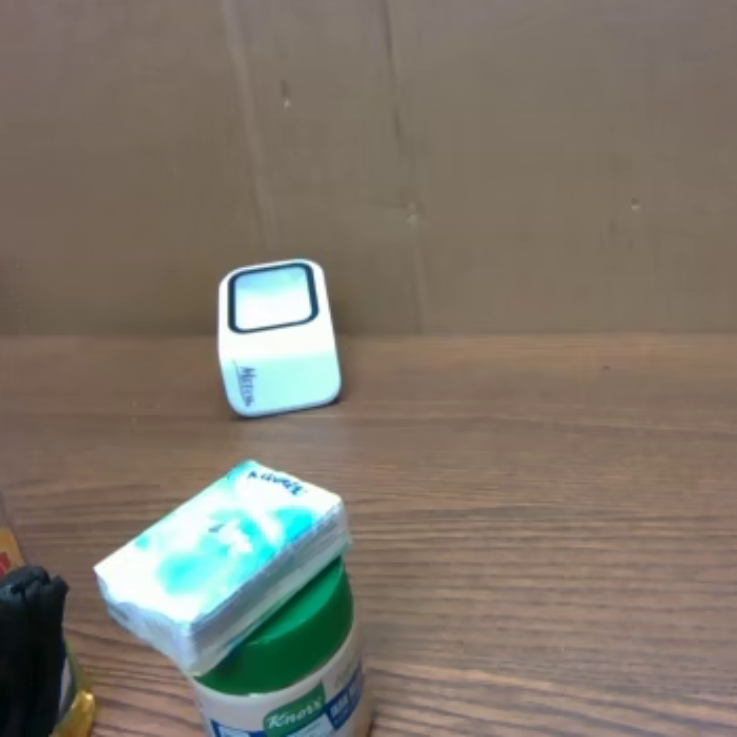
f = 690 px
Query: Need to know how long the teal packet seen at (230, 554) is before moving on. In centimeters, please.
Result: About 7.4 centimeters, I think.
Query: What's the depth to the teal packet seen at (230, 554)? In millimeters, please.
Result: Roughly 225 millimeters from the viewpoint.
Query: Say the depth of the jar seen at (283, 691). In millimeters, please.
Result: 234 millimeters or so.
